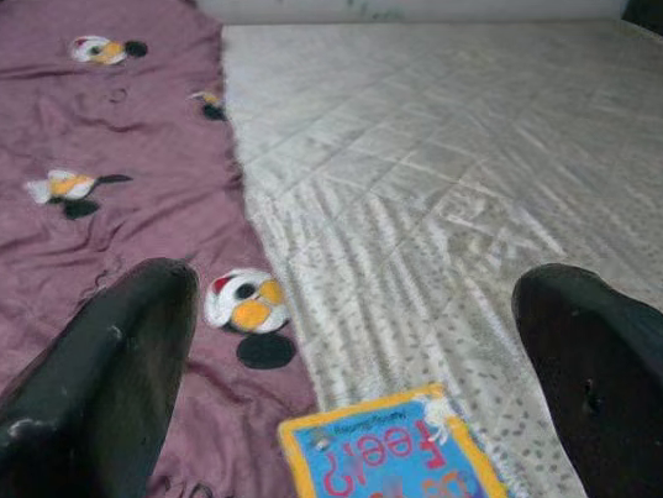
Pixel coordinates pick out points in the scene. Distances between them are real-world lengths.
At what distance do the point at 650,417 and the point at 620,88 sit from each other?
126.0 centimetres

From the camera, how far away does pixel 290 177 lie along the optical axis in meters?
0.744

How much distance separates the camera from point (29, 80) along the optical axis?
866mm

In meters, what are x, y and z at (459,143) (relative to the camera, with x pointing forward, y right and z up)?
(0.856, 0.216, 0.176)

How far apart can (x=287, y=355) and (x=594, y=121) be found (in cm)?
81.0

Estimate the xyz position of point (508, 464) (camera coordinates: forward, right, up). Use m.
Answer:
(0.419, 0.148, -0.181)

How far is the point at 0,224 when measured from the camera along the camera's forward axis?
58.5cm

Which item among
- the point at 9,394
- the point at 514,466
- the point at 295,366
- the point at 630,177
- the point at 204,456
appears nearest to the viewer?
the point at 9,394

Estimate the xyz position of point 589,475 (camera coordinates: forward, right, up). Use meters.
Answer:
(0.077, 0.040, -0.035)

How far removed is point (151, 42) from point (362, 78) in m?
0.436

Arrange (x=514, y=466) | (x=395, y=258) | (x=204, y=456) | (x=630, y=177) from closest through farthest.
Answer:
(x=204, y=456) → (x=514, y=466) → (x=395, y=258) → (x=630, y=177)

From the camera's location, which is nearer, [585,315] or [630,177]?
[585,315]

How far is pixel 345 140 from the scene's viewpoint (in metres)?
0.841

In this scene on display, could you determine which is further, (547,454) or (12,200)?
(12,200)

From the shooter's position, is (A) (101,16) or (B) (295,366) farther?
(A) (101,16)

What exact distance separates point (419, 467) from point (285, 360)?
0.492ft

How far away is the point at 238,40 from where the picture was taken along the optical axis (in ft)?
3.888

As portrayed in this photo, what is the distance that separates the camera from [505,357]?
50.6 centimetres

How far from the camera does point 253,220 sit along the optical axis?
2.163 feet

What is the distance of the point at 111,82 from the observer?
2.880 ft

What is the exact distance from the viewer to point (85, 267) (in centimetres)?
54.9

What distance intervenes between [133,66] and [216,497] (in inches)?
33.88

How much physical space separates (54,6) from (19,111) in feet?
1.181
